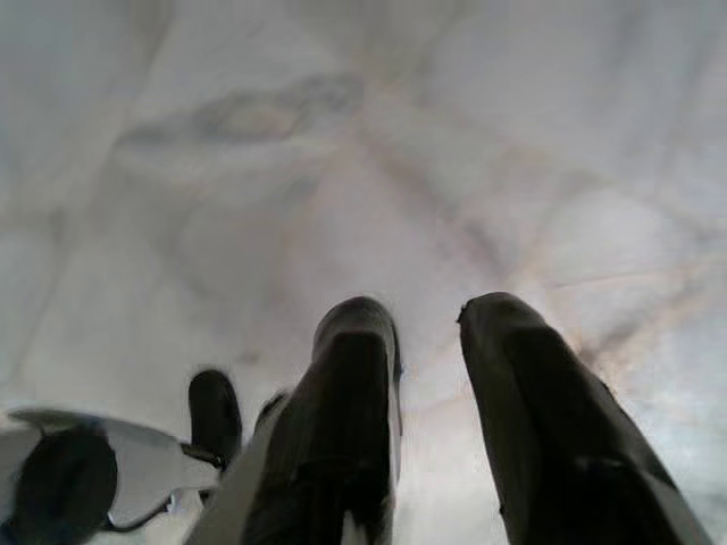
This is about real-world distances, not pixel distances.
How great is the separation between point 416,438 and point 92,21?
95.5cm

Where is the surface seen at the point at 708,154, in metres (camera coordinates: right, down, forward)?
(0.438, -0.145, 0.568)

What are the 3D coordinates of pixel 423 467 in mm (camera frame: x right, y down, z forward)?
(81, 268, 611)

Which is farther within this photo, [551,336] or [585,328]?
[585,328]

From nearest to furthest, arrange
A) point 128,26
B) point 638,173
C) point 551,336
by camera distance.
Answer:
point 551,336
point 638,173
point 128,26

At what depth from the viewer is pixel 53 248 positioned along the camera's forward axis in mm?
727

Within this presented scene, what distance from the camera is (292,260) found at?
25.36 inches

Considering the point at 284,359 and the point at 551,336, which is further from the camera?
the point at 284,359

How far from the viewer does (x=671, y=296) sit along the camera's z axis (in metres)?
0.575

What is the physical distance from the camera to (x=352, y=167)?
633 millimetres

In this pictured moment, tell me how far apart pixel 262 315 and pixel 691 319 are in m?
0.568

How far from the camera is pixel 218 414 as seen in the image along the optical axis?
0.584 meters

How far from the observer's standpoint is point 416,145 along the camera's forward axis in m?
0.621

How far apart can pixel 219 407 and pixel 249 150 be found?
14.22 inches

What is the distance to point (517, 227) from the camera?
60.1 centimetres

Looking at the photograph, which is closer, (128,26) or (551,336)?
(551,336)

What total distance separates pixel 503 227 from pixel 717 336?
0.976 ft

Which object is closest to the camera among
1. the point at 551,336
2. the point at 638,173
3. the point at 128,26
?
the point at 551,336

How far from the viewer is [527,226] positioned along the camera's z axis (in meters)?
0.599

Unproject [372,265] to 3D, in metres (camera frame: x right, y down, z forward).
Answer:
(0.012, -0.006, 0.629)

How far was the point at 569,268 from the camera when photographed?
23.28 inches

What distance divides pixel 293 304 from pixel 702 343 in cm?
53.7

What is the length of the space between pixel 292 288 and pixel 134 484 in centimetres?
32.7
